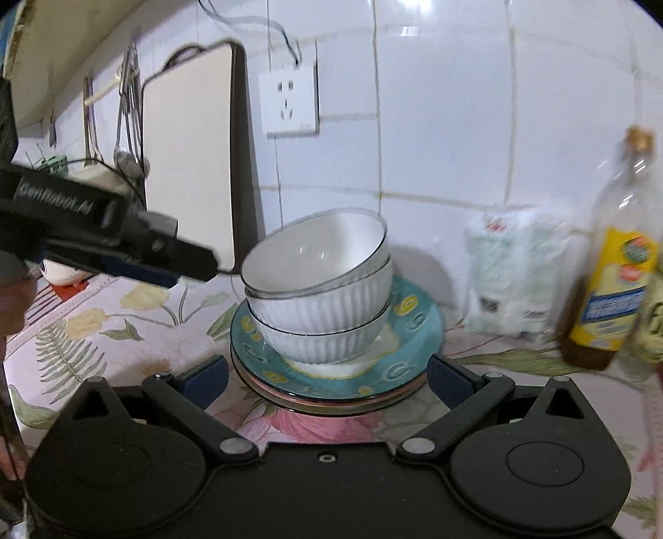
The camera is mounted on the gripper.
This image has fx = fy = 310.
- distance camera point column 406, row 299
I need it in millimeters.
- Somewhere near 315 mm.
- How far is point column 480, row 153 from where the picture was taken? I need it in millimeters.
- Estimated at 276 mm.
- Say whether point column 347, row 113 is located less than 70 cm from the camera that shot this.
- yes
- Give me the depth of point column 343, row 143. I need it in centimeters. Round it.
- Roughly 35 cm.
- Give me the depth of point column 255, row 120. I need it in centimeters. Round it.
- 38 cm.
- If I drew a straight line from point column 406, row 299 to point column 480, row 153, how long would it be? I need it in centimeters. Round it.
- Approximately 18 cm.
